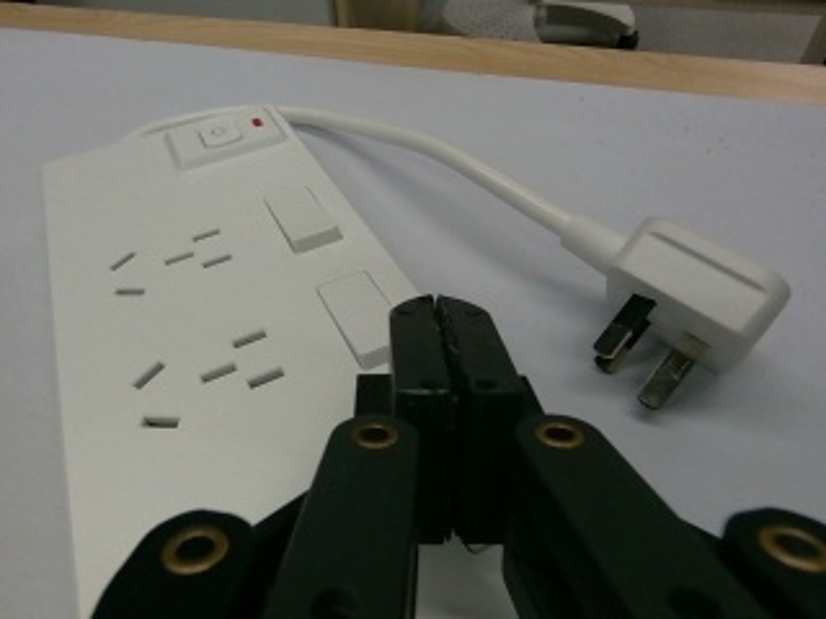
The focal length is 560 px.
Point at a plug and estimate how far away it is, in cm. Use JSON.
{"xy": [695, 292], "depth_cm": 12.4}
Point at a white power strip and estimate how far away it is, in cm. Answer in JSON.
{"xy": [228, 282], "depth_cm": 14.3}
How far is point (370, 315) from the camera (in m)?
0.13
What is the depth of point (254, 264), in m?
0.15
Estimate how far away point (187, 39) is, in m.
0.36
